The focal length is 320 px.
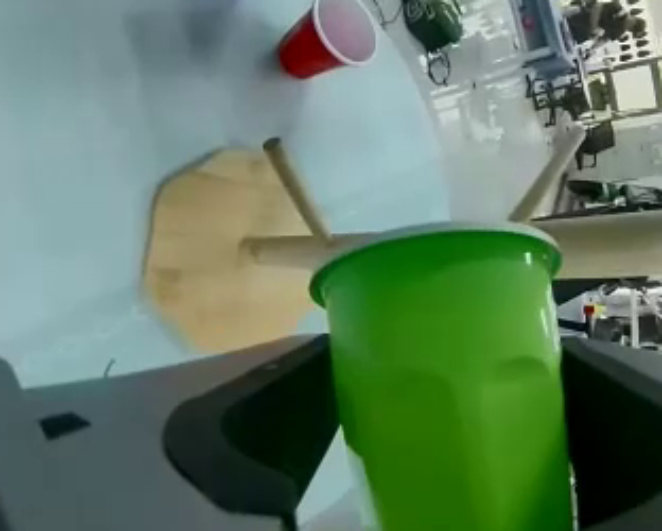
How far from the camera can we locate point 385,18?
1384 mm

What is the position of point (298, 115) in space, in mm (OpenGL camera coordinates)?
(-39, 144, -305)

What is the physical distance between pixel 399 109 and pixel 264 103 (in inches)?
8.29

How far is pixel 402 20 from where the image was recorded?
57.43 inches

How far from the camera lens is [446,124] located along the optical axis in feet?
6.101

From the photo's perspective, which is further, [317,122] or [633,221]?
[317,122]

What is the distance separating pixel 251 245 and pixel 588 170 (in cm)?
570.9

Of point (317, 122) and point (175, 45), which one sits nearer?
point (175, 45)

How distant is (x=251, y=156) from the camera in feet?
0.892

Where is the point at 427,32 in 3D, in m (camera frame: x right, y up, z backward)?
(0.481, 1.332, -1.480)

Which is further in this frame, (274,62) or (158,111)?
(274,62)

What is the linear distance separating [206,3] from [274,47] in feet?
0.252

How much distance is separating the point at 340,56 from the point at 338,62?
11mm

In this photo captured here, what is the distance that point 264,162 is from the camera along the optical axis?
279 mm

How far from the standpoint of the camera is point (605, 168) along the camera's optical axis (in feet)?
12.201

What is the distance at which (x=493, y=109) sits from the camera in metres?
2.400

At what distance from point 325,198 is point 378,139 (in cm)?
11.7

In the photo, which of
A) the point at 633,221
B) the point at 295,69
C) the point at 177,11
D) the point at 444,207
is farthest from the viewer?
the point at 444,207

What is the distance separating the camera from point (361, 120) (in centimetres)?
36.0

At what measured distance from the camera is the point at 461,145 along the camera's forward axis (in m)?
2.010

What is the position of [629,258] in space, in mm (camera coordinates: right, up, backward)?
(91, -3, -73)

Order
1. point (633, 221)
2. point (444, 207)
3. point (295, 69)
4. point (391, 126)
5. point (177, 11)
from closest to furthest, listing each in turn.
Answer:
point (633, 221) → point (177, 11) → point (295, 69) → point (391, 126) → point (444, 207)

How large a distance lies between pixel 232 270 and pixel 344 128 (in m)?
0.194
